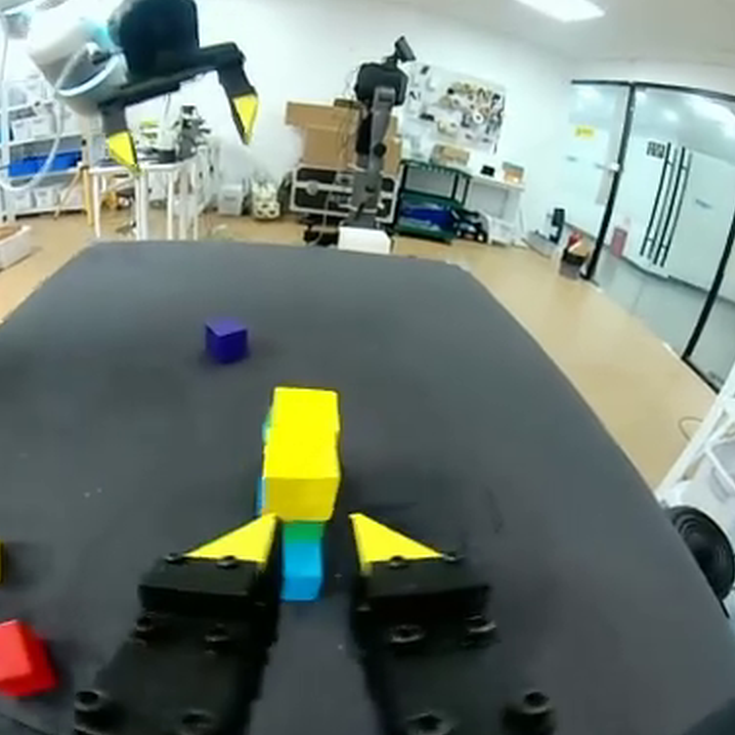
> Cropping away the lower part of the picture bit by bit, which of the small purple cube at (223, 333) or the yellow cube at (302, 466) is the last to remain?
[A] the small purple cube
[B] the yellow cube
A
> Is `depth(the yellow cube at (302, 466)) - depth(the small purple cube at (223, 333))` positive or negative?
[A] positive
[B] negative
B
